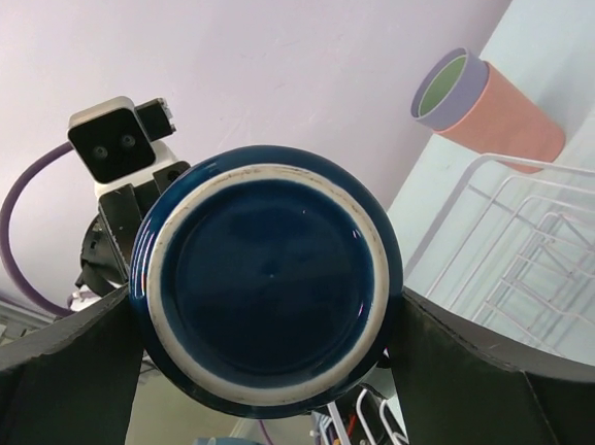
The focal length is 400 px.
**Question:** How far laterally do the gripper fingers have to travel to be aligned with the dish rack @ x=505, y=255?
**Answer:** About 26.7 centimetres to the right, I think.

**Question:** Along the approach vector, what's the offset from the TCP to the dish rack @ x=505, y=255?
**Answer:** 19.1 centimetres ahead.

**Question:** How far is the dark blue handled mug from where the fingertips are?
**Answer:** The gap is 3.3 centimetres.

